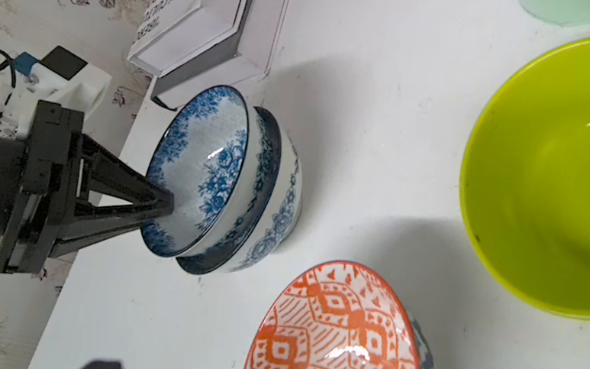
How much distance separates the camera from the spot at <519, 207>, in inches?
9.5 inches
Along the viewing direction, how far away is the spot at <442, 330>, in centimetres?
27.7 centimetres
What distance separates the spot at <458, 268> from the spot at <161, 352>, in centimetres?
28.0 centimetres
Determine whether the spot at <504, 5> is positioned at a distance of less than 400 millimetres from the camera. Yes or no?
Yes
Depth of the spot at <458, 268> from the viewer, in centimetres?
28.1 centimetres
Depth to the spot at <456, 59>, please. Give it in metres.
0.330 metres
